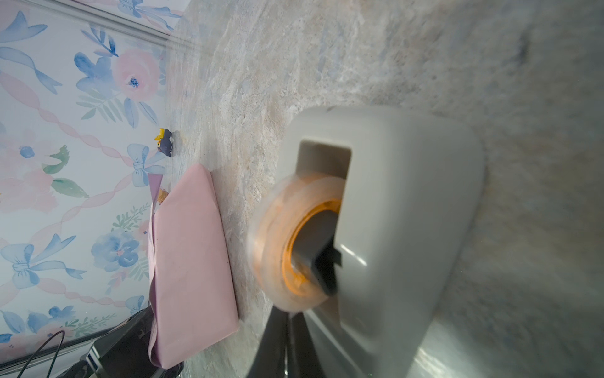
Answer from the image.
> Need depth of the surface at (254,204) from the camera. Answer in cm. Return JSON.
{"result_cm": 21.1}
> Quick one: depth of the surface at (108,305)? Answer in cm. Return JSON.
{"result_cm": 78.9}
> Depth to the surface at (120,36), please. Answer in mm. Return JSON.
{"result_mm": 633}
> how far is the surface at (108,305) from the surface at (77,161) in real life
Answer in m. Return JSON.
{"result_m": 0.508}
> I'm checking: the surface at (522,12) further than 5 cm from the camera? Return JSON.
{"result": true}
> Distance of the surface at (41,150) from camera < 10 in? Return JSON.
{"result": false}
